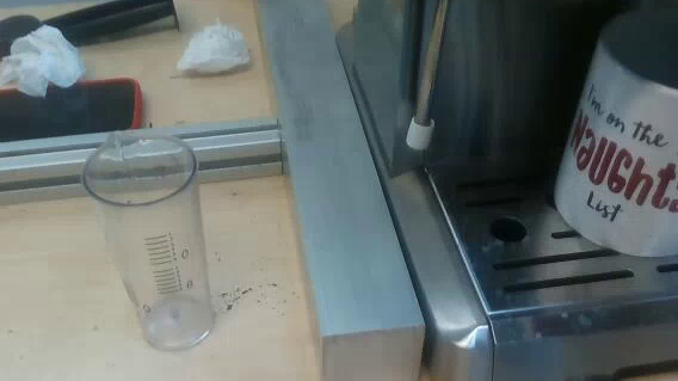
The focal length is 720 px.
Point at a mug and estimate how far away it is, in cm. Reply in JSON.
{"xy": [624, 169], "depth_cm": 33.4}
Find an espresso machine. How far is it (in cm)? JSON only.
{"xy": [475, 109], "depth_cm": 39.1}
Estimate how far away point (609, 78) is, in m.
0.322
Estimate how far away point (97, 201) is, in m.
0.318
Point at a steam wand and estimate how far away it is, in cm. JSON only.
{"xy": [425, 73], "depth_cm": 36.5}
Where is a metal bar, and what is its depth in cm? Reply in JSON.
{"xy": [332, 204], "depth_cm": 40.6}
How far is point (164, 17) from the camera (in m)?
0.623
